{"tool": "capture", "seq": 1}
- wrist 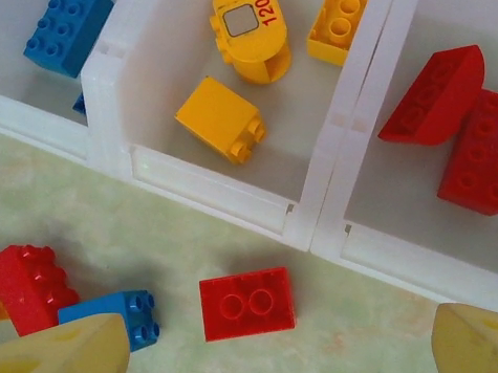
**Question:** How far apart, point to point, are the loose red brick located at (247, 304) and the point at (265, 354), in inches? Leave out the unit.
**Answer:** 1.4

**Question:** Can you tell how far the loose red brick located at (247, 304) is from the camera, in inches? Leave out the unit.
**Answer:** 8.7

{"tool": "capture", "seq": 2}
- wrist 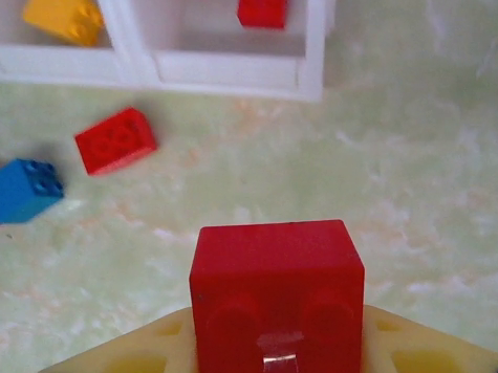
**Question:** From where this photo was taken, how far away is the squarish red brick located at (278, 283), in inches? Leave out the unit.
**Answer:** 2.8

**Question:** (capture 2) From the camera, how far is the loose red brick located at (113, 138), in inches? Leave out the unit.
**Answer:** 11.3

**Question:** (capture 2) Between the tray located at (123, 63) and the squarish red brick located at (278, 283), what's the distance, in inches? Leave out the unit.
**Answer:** 9.2

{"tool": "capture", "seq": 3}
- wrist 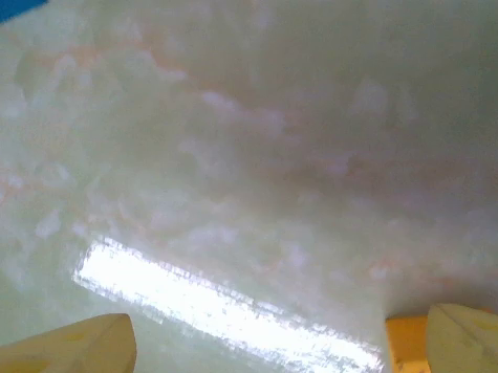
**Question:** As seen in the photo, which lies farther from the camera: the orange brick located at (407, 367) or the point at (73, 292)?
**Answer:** point at (73, 292)

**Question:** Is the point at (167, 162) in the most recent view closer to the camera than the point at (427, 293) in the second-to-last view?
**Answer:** Yes

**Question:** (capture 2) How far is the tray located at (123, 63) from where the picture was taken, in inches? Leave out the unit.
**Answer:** 10.4

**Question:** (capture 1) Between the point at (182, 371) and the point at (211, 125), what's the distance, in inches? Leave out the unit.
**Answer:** 5.6

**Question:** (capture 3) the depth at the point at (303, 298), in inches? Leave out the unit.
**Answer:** 6.4

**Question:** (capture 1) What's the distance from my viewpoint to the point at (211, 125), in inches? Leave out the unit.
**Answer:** 9.1

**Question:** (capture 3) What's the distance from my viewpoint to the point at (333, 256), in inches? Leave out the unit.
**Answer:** 6.3

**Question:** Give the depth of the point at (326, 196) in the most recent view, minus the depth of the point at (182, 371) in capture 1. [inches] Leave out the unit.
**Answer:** -3.3

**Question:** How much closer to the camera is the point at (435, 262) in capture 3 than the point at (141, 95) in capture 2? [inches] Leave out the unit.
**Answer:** 6.2

